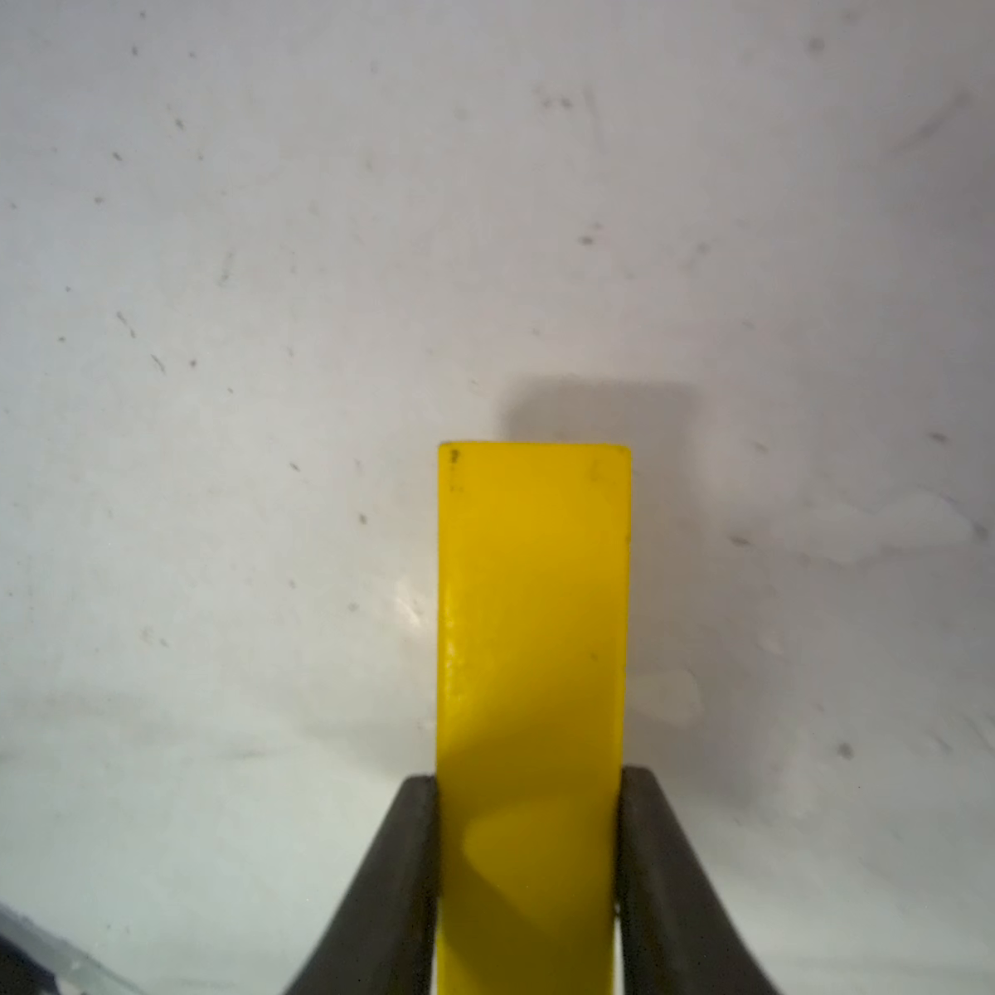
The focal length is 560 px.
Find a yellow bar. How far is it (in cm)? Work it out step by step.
Location: (534, 506)
Edge pixels: (438, 718), (622, 720)
Apparent size = sqrt((622 - 438)^2 + (720 - 718)^2) = 184 px
Real size: about 2.8 cm
Distance from the camera = focal length * real size / apparent size = 560 * 2.8 / 184 = 8.5 cm
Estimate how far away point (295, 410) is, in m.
0.12
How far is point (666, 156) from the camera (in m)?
0.10
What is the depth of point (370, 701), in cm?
12.2
